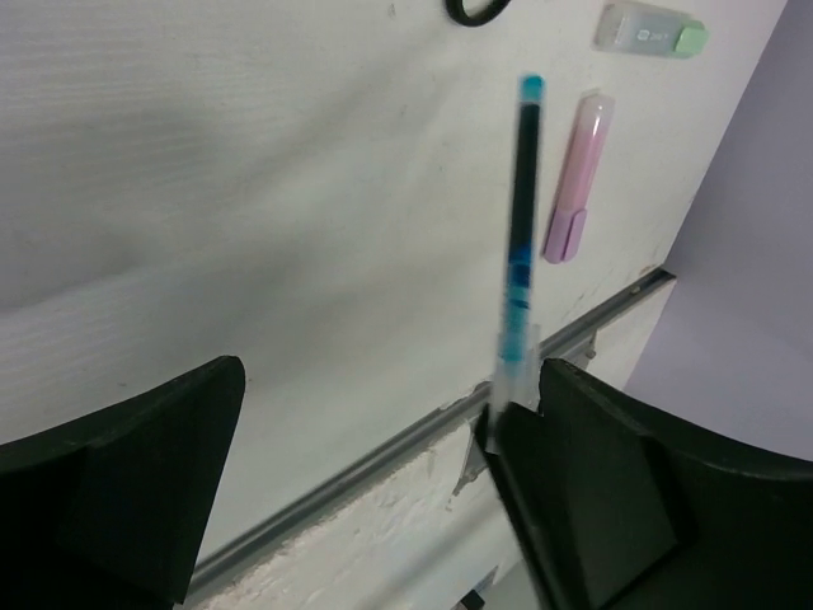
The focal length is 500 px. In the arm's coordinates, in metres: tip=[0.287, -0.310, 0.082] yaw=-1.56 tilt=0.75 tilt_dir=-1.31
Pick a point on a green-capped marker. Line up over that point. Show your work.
Green-capped marker: pixel (651, 28)
Where the gripper would land: (254, 252)
Offset right in the image ≈ 0.254 m
Offset up in the image ≈ 0.046 m
Image right, in the arm's axes = (cos(yaw), sin(yaw)) = (cos(-1.56), sin(-1.56)) = (0.011, -1.000)
Image up, in the arm's axes = (-sin(yaw), cos(yaw)) = (1.000, 0.011)
Move = offset right * image right + offset up * image up = 0.254 * (0.011, -1.000) + 0.046 * (1.000, 0.011) = (0.049, -0.253) m
New position = tip + move = (0.287, -0.310) + (0.049, -0.253) = (0.336, -0.563) m
Length of the move = sqrt(0.049^2 + (-0.253)^2) = 0.258 m
Lined up to begin with (within 0.02 m)? 0.258 >= 0.02, so no
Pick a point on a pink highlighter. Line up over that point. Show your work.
Pink highlighter: pixel (574, 178)
Where the gripper would land: (254, 252)
Offset right in the image ≈ 0.218 m
Offset up in the image ≈ -0.038 m, ignoring height (the point only appears above the landing spot because of the viewpoint)
Image right, in the arm's axes = (cos(yaw), sin(yaw)) = (cos(-1.56), sin(-1.56)) = (0.011, -1.000)
Image up, in the arm's axes = (-sin(yaw), cos(yaw)) = (1.000, 0.011)
Move = offset right * image right + offset up * image up = 0.218 * (0.011, -1.000) + (-0.038) * (1.000, 0.011) = (-0.036, -0.218) m
New position = tip + move = (0.287, -0.310) + (-0.036, -0.218) = (0.251, -0.528) m
Length of the move = sqrt((-0.036)^2 + (-0.218)^2) = 0.221 m
Lined up to begin with (within 0.02 m)? 0.221 >= 0.02, so no
